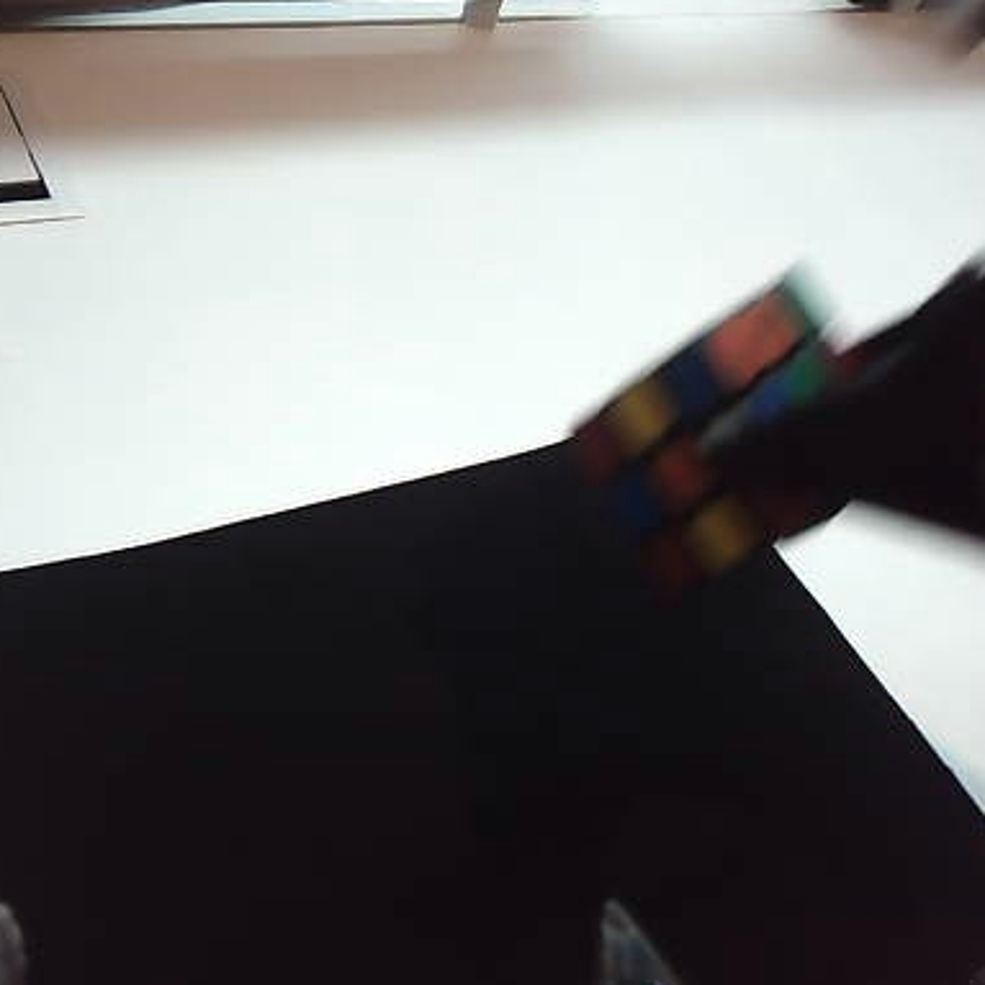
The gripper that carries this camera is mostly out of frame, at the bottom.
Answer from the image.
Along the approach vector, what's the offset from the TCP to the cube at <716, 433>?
22.1 cm

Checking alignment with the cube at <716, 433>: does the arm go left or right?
right

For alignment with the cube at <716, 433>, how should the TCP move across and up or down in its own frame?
right by 8.9 cm, down by 6.1 cm

